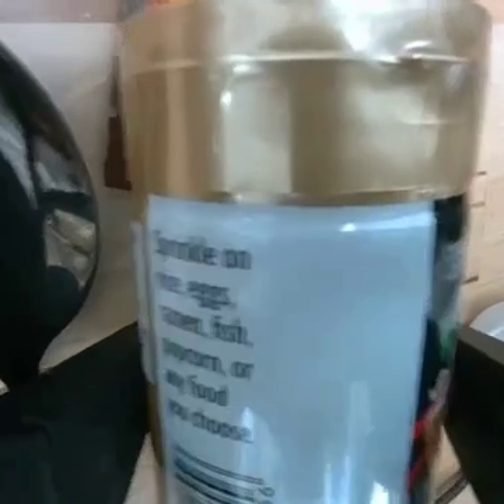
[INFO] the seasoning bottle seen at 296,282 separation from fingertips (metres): 0.054
